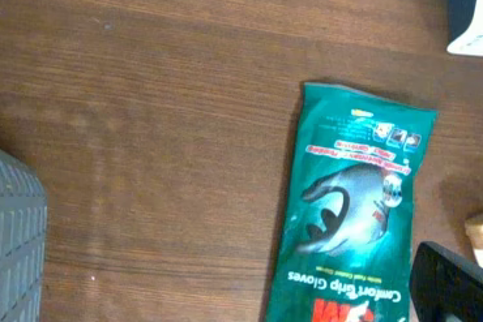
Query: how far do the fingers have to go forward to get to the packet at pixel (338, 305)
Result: 21.5 centimeters forward.
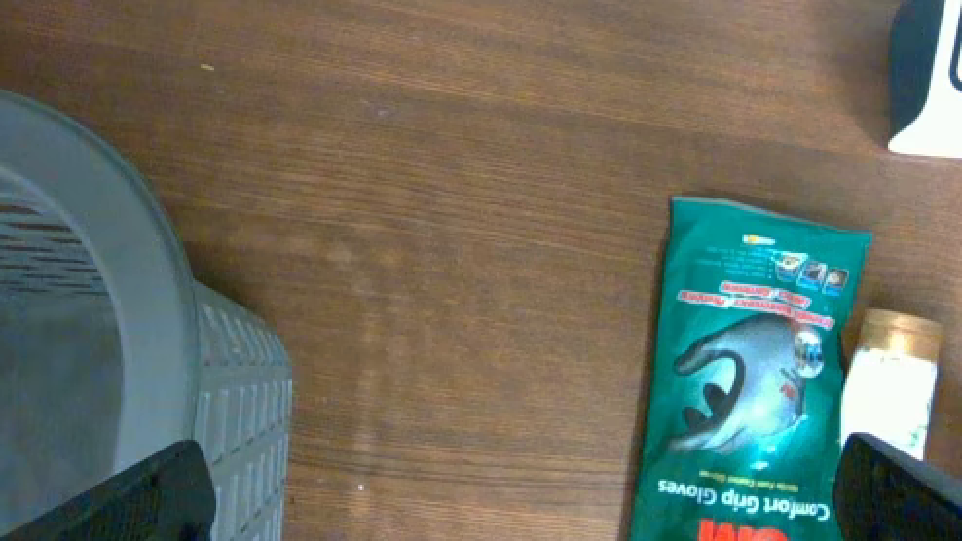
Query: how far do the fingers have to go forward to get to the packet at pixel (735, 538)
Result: 21.1 centimeters forward.
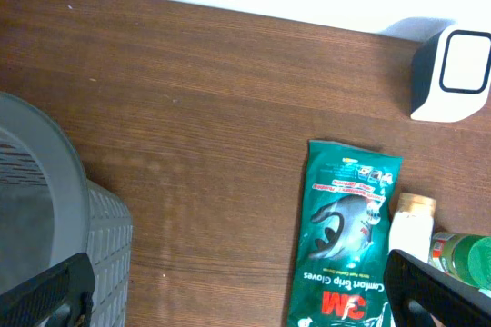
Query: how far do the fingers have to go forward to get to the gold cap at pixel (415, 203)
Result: 27.7 centimeters forward.
